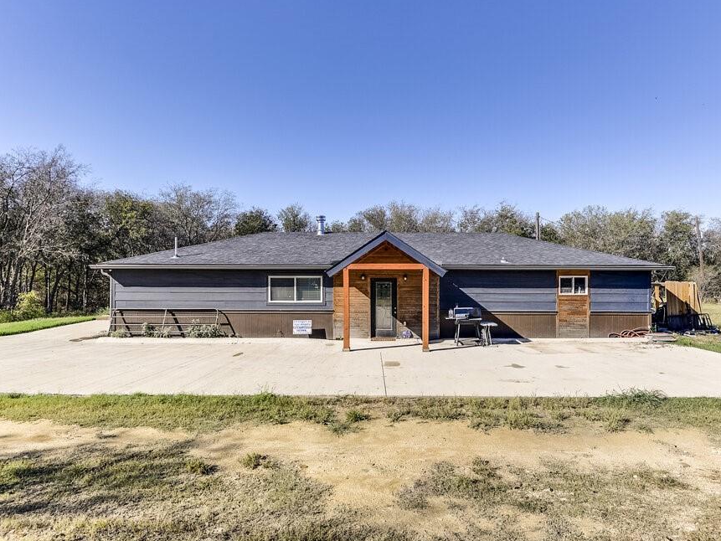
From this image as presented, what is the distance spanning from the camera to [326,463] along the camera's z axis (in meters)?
3.81

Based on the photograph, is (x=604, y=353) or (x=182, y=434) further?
(x=604, y=353)

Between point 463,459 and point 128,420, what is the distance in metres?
4.38

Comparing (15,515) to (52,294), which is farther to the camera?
(52,294)

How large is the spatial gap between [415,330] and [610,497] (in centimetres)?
885

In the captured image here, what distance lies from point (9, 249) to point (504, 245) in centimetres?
2292

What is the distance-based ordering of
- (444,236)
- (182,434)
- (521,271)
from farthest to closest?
(444,236), (521,271), (182,434)

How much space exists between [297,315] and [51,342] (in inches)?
278

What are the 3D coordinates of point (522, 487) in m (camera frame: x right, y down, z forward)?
(1.48, 1.98, 3.20)

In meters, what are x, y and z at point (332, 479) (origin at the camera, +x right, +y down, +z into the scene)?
(-0.25, 1.98, 3.47)

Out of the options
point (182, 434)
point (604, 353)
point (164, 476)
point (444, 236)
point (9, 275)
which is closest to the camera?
point (164, 476)

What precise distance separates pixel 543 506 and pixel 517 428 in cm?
174

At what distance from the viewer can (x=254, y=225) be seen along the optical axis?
3236 centimetres

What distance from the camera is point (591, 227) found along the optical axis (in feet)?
97.2

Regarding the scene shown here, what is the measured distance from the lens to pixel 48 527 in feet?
9.37

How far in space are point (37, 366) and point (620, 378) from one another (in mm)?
12241

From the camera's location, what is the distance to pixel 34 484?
346 cm

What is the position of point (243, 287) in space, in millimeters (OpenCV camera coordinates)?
(-3921, 583, 12605)

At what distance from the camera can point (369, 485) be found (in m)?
3.35

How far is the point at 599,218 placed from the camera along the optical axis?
29774 millimetres

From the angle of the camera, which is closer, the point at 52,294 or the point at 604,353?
the point at 604,353

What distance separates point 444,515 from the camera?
2859 mm

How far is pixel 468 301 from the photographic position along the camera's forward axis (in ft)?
39.6
